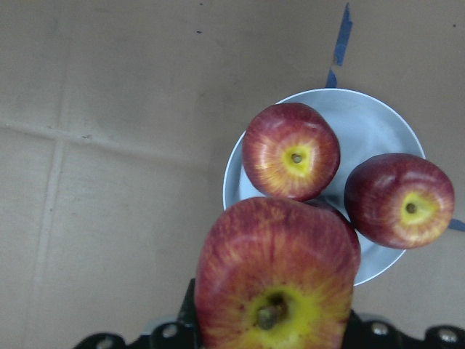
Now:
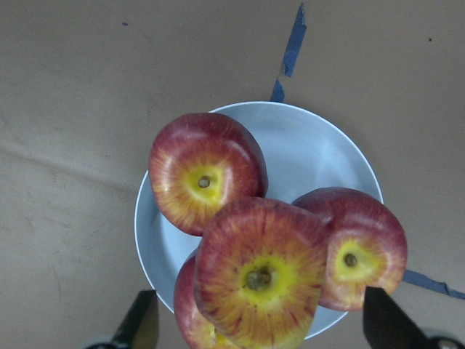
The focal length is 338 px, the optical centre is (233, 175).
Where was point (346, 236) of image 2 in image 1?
[408, 189]
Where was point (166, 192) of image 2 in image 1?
[268, 168]
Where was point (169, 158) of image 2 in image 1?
[271, 142]
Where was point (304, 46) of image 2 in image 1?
[351, 39]
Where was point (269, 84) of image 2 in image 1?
[324, 73]
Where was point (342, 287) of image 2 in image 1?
[407, 229]
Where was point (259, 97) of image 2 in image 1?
[317, 84]
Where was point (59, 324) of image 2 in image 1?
[160, 290]
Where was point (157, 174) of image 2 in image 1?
[260, 155]
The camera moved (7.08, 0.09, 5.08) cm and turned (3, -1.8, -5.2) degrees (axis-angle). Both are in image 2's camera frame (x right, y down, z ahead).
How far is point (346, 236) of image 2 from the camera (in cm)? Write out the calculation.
In image 1: (408, 189)
Lens distortion: small
Without the rotation = (408, 189) rotated by (-3, 1.8, 5.2) degrees = (420, 224)
Disparity in x = 420 − 346 = 74 px
Pixels from centre = 420 − 233 = 187 px
Depth = (focal length × move right − pixels from centre × move ahead) ÷ disparity = (338 × 7.08 − 187 × 5.08) ÷ 74 = (2393.04 − 949.96) ÷ 74 = 1443.08 ÷ 74 = 19.5 cm
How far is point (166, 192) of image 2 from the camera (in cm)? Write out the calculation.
In image 1: (268, 168)
Lens distortion: small
Without the rotation = (268, 168) rotated by (-3, 1.8, 5.2) degrees = (278, 189)
Disparity in x = 278 − 166 = 112 px
Pixels from centre = 278 − 233 = 45 px
Depth = (focal length × move right − pixels from centre × move ahead) ÷ disparity = (338 × 7.08 − 45 × 5.08) ÷ 112 = (2393.04 − 228.6) ÷ 112 = 2164.44 ÷ 112 = 19.3 cm
